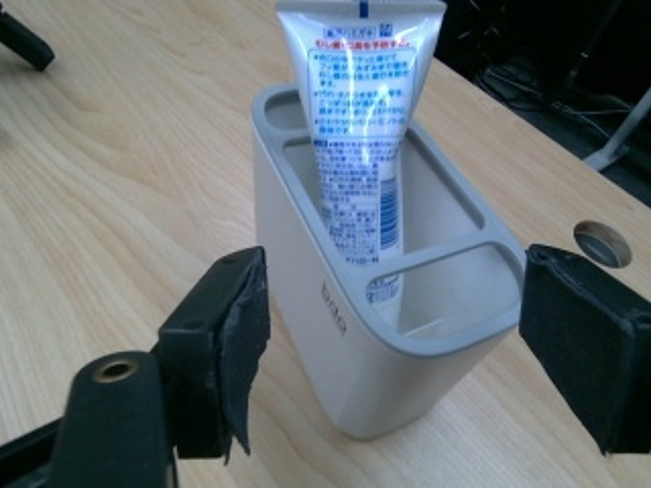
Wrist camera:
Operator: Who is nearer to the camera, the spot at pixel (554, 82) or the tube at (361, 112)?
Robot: The nearer one is the tube at (361, 112).
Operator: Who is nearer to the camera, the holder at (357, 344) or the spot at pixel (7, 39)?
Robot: The nearer one is the holder at (357, 344).
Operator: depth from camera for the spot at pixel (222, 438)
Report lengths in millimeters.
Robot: About 70 mm.
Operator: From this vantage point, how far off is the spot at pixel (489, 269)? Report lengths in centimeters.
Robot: The camera is 18.2 cm from the spot at pixel (489, 269).
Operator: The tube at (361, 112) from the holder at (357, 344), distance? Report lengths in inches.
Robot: Just about 3.4 in.
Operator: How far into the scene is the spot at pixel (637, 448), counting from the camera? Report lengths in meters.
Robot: Depth: 0.068 m.
